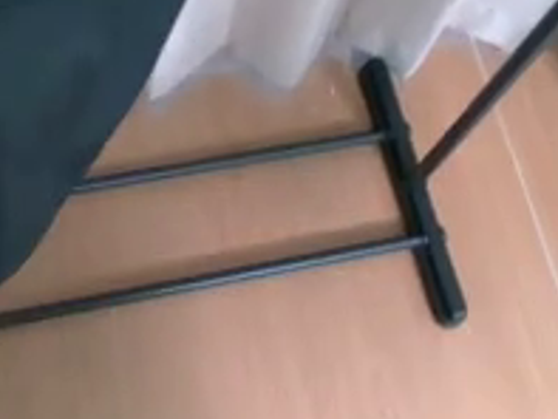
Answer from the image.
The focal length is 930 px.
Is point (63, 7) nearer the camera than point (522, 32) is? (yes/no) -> yes
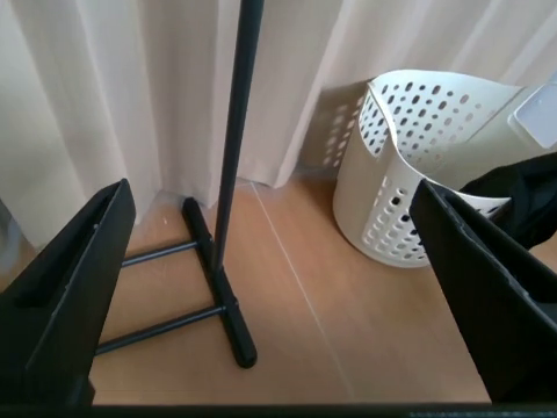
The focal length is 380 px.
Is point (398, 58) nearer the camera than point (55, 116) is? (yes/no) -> no
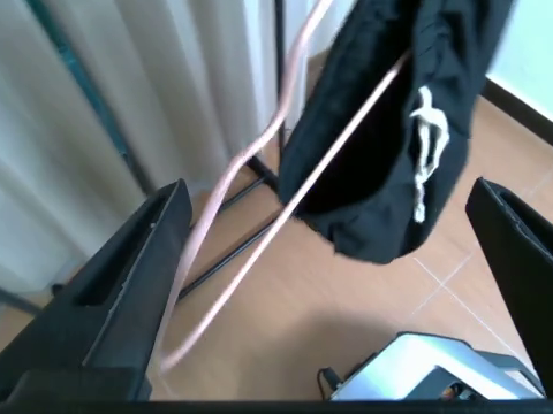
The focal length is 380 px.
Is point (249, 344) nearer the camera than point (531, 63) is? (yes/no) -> yes
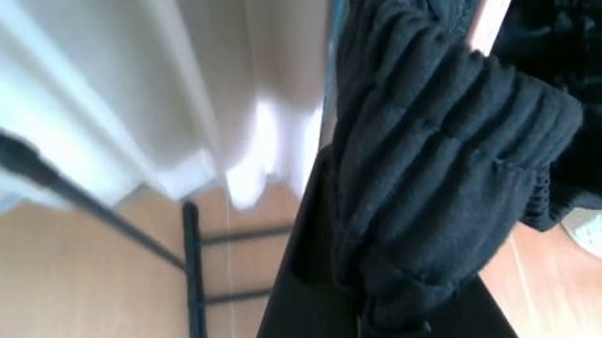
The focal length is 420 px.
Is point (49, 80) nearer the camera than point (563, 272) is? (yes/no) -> yes
